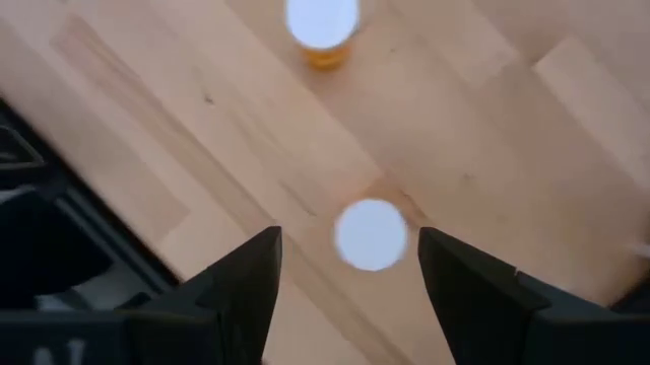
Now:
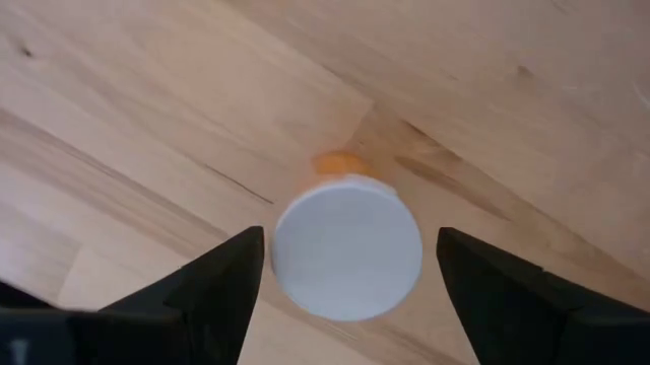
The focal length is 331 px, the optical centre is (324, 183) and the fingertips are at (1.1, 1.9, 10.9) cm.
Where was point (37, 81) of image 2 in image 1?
[208, 115]
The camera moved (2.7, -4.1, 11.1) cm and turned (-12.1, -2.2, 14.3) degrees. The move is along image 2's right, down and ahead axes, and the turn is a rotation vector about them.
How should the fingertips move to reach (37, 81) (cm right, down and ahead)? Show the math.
Match in image 1: (208, 115)
Lens distortion: small
Without the rotation = (208, 115) rotated by (12.1, 2.2, -14.3) degrees = (193, 72)
Parallax in x = 193 − 37 = 156 px
Pixels from centre = 193 − 324 = -131 px
Depth = (focal length × move right − pixels from centre × move ahead) ÷ parallax = (331 × 2.7 − (-131) × 11.1) ÷ 156 = (893.7 − (-1454.1)) ÷ 156 = 2347.8 ÷ 156 = 15.1 cm
Right of the camera ≈ -13.3 cm
Down from the camera ≈ -4.7 cm
From the fingertips = (right, down, depth) − fingertips = (-13.3, -4.7, 15.1) − (1.1, 1.9, 10.9) = (-14.4, -6.6, 4.2) cm
Between the fingers? no
